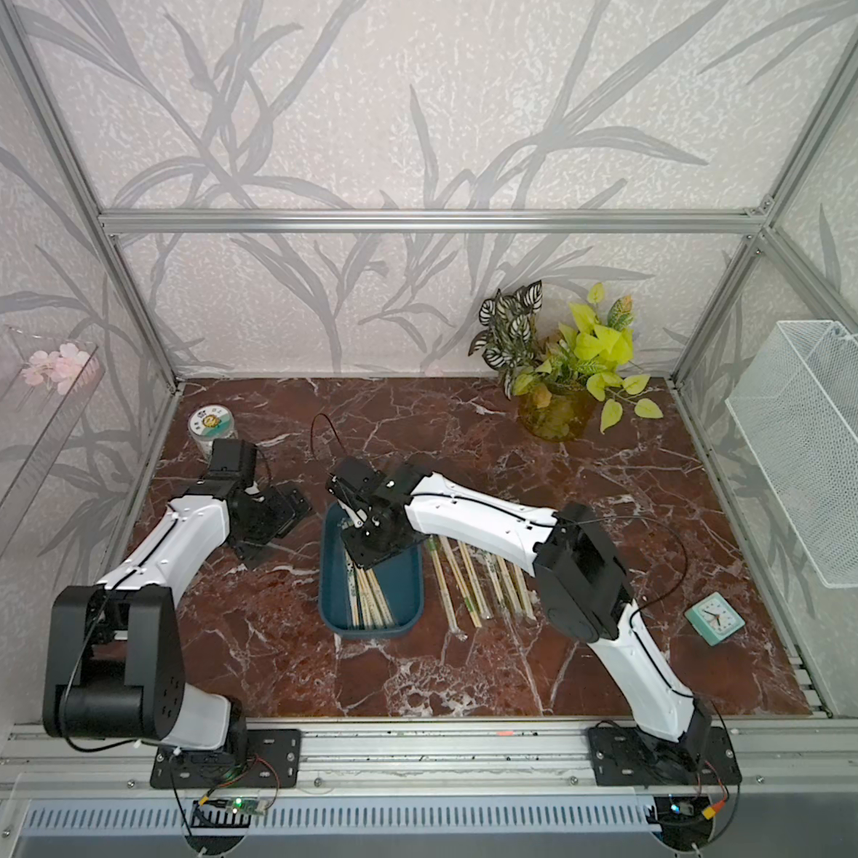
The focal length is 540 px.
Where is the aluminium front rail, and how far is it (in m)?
(780, 758), 0.764 m
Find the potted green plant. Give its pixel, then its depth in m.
(554, 378), 0.981 m
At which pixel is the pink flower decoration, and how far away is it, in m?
(68, 366), 0.772 m
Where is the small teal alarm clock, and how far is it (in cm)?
(712, 616), 86.0 cm
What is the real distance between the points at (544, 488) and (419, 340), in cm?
42.6
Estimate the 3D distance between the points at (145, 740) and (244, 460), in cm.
37.4
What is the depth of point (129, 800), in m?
0.72
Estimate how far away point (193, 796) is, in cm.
72.4
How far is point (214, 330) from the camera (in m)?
1.17
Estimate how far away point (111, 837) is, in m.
0.70
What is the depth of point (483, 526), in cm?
59.6
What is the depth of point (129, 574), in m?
0.48
